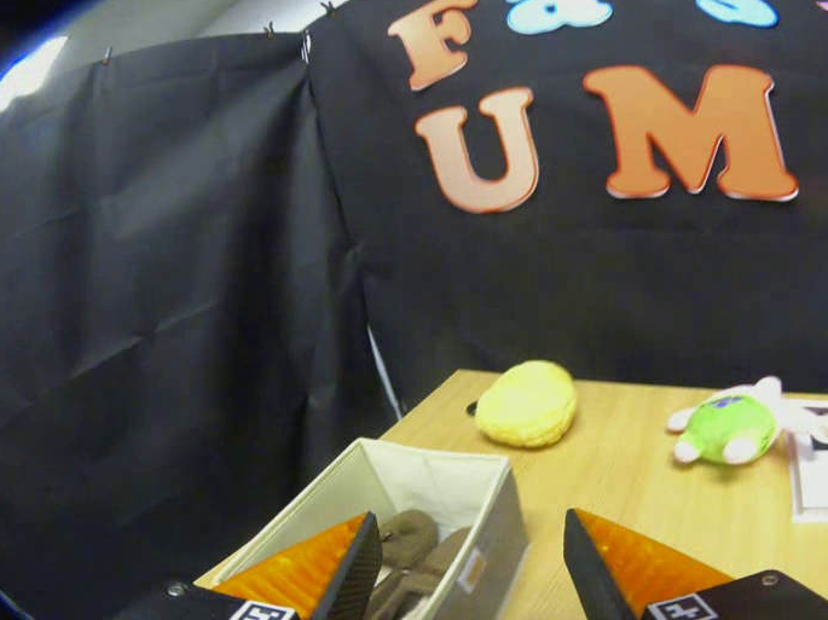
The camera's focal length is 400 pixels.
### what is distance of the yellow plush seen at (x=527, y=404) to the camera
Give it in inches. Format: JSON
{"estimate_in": 23.1}

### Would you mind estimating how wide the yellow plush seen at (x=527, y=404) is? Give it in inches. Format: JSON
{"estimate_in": 6.1}

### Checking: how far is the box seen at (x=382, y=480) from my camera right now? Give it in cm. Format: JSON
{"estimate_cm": 44.3}

